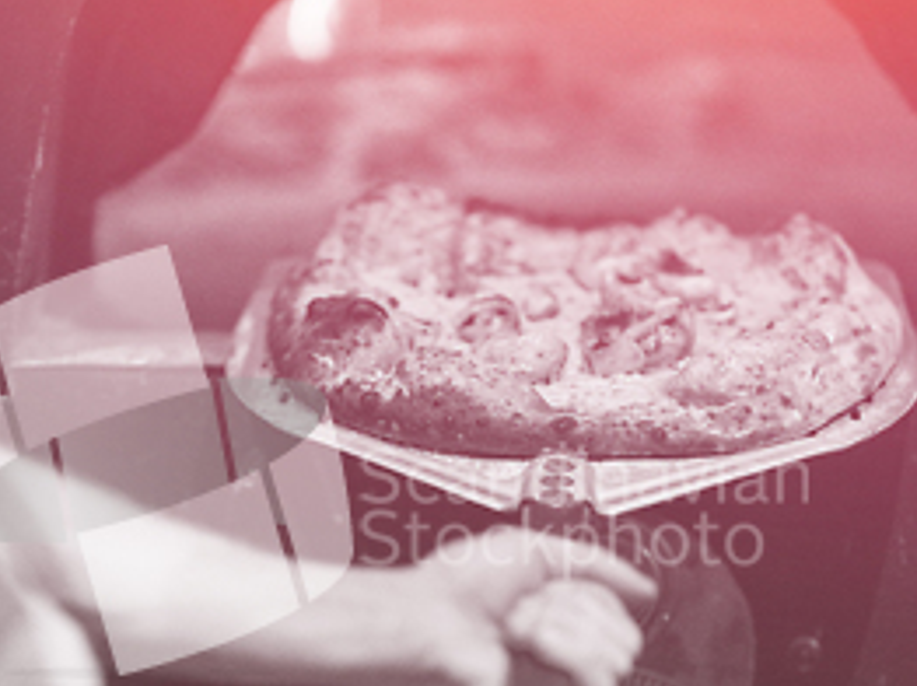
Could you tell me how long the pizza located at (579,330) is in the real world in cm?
~29.0cm

